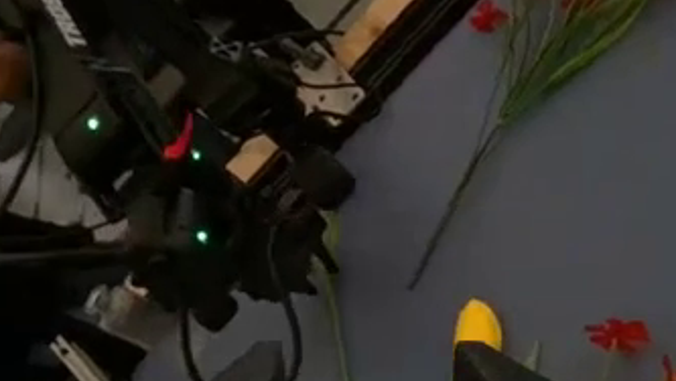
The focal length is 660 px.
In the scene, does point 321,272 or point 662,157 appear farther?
point 321,272

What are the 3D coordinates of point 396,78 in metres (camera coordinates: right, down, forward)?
(0.063, -0.121, 0.743)

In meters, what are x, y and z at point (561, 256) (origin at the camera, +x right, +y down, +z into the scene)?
(0.160, 0.048, 0.478)

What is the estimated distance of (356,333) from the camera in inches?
22.73

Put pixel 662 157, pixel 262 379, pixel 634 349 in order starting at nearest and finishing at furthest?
pixel 262 379, pixel 634 349, pixel 662 157

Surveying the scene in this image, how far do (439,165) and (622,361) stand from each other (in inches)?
10.38

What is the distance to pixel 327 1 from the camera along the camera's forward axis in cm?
299.5

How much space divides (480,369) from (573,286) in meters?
0.396

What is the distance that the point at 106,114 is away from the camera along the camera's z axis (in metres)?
0.447

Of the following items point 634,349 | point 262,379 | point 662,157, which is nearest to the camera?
point 262,379

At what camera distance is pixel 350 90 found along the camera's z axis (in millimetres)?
758

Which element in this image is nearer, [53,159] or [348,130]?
[53,159]

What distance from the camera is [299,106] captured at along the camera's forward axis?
73.7 cm

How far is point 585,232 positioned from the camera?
1.560ft

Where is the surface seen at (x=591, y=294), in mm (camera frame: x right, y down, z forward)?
(170, 71, 445)

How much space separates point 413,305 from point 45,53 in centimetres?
34.3

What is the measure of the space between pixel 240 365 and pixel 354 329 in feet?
1.645

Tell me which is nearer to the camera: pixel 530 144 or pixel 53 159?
pixel 53 159

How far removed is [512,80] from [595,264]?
0.705 feet

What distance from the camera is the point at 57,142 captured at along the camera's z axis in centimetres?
45.3

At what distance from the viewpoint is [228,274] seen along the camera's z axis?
50.8 centimetres

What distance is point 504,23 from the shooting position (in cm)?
66.4

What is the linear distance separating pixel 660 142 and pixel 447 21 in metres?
0.316
